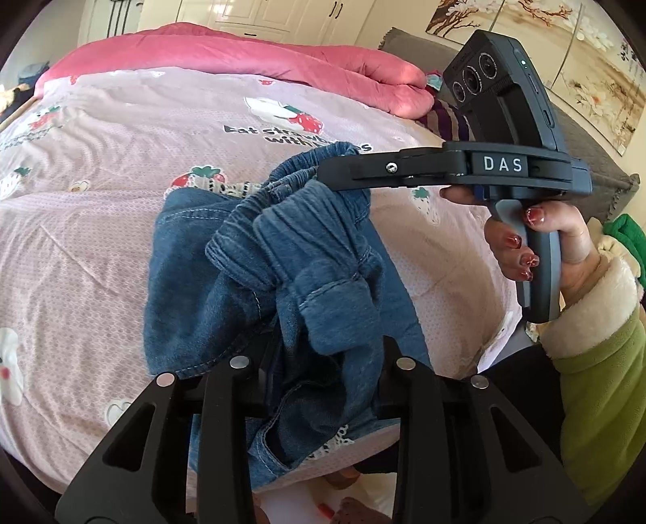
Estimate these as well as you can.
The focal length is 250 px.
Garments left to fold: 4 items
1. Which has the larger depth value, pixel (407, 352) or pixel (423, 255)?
Pixel (423, 255), by depth.
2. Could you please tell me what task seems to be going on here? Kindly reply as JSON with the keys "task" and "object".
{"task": "handling a garment on a bed", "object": "blue denim garment"}
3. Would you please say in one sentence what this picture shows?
A black two-fingered gripper is in front of a bunched-up blue denim garment on a bed, while a person's hand holds another handheld device marked "DAS" on the right.
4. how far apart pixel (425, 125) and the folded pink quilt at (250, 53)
roughly 79 cm
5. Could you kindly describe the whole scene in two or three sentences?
The scene is a bedroom with a bed covered in a pale pink strawberry-print spread, with a brighter pink quilt bunched along its far side. A blue denim garment lies at the near edge of the bed, by black gripper fingers and a grey and black handheld device held by someone with red nails and a green fleece-trimmed sleeve. White cabinets and decorative wall panels can be seen in the background.
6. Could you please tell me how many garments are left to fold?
4 items
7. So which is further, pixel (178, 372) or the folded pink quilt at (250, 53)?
That would be the folded pink quilt at (250, 53).
